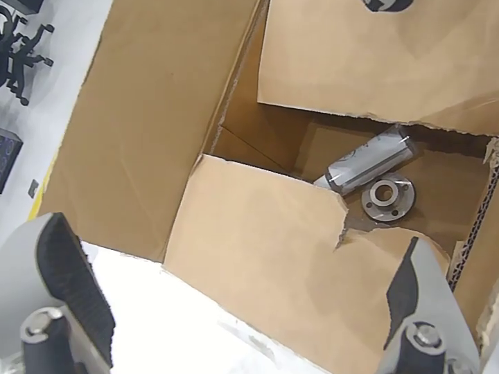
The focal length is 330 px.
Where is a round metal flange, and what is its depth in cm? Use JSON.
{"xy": [390, 197], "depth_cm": 36.9}
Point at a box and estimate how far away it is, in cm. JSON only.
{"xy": [227, 83], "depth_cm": 31.3}
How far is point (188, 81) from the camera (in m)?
0.298
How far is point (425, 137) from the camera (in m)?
0.352
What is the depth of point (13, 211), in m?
2.417
